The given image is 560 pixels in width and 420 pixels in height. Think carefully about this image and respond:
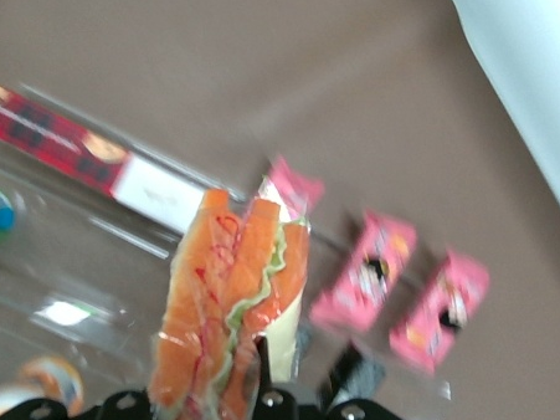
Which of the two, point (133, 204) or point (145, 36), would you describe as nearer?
point (133, 204)

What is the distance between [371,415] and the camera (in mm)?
103

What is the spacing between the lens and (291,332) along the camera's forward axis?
0.151 metres

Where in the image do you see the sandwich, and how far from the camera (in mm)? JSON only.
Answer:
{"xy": [229, 318], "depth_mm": 142}

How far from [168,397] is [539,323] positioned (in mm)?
595

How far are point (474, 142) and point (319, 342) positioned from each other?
29.8 cm

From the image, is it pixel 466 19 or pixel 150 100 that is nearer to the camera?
pixel 150 100

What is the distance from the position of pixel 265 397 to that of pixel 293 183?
1.220ft

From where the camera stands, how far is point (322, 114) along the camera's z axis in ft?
1.782

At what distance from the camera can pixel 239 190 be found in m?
0.526

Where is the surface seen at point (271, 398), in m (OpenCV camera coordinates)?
(-0.002, 0.043, 0.111)

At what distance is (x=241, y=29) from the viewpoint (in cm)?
52.5

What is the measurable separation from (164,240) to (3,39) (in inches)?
10.69

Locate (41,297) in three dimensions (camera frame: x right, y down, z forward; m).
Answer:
(-0.249, 0.091, 0.487)

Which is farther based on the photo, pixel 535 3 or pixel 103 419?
pixel 535 3

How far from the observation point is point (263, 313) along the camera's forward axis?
0.148 meters

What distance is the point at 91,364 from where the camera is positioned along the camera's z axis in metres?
0.497

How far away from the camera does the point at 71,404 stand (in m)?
0.328
